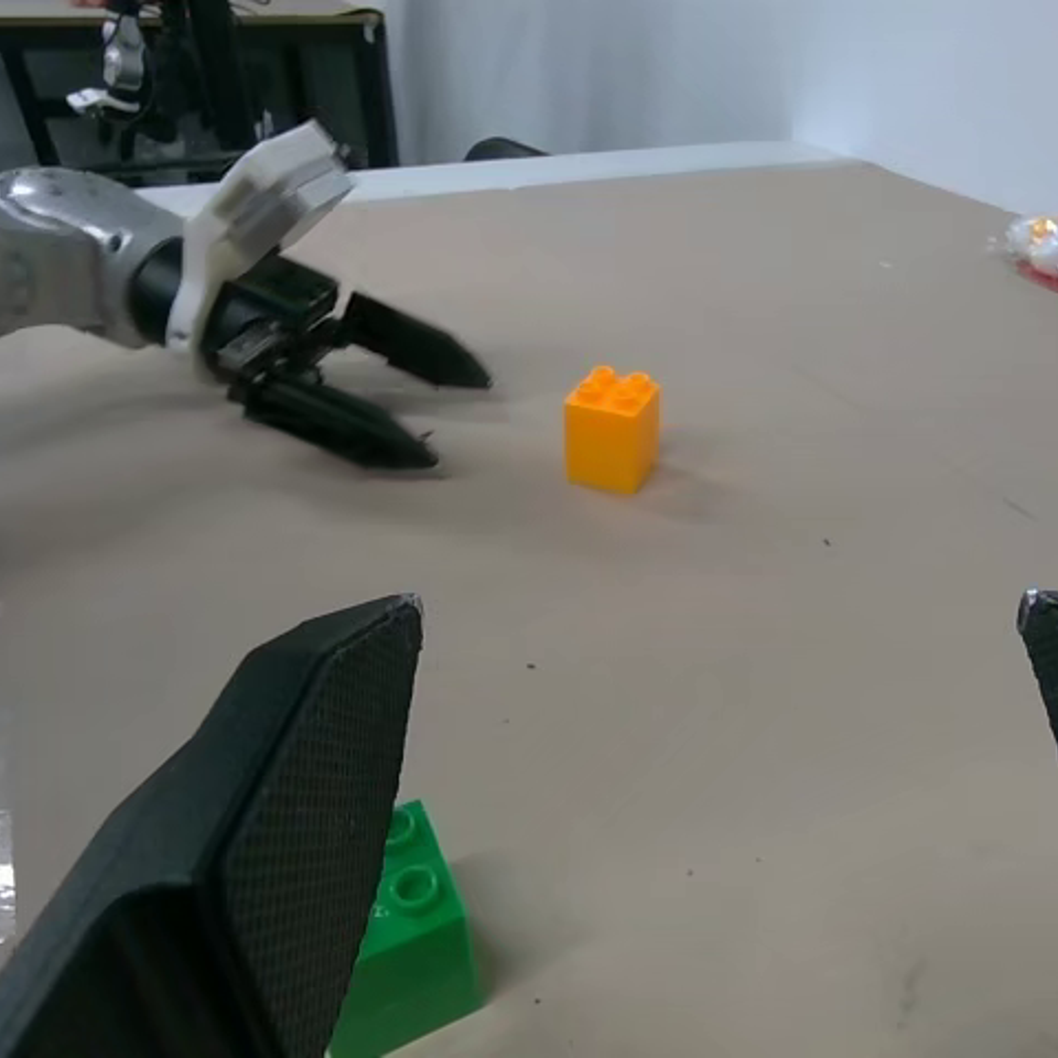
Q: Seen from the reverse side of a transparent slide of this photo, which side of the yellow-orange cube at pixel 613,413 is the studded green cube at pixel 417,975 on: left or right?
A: right
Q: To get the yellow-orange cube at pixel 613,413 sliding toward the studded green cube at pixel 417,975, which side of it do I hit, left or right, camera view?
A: right
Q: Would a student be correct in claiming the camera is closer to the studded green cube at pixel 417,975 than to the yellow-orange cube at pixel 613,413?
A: yes
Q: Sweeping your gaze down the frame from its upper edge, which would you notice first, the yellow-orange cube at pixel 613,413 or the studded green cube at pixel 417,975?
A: the yellow-orange cube
